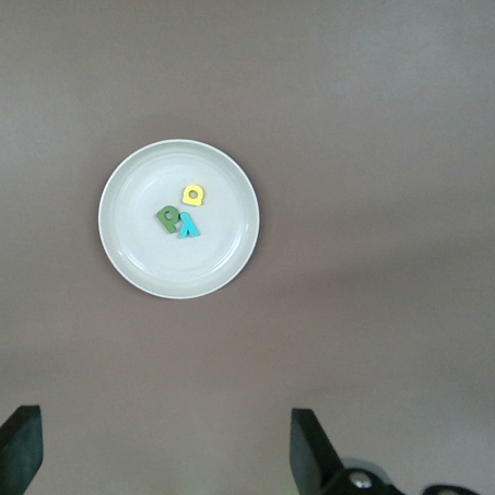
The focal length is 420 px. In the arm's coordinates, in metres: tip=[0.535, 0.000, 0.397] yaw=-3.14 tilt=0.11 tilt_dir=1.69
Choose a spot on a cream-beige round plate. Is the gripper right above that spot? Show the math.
Cream-beige round plate: at (132, 257)
Spot straight below the gripper: (182, 242)
Error right in the picture ≈ -0.064 m
Error up in the picture ≈ -0.018 m
Picture right, in the arm's axes = (cos(yaw), sin(yaw)) = (cos(-3.14), sin(-3.14)) = (-1.000, -0.002)
Picture up, in the arm's axes = (-sin(yaw), cos(yaw)) = (0.002, -1.000)
Move = error right * picture right + error up * picture up = -0.064 * (-1.000, -0.002) + (-0.018) * (0.002, -1.000) = (0.064, 0.018) m
New position = tip + move = (0.535, 0.000) + (0.064, 0.018) = (0.599, 0.018) m
Distance to move = sqrt(0.064^2 + 0.018^2) = 0.066 m
Lined up (within 0.02 m)? 0.066 >= 0.02, so no
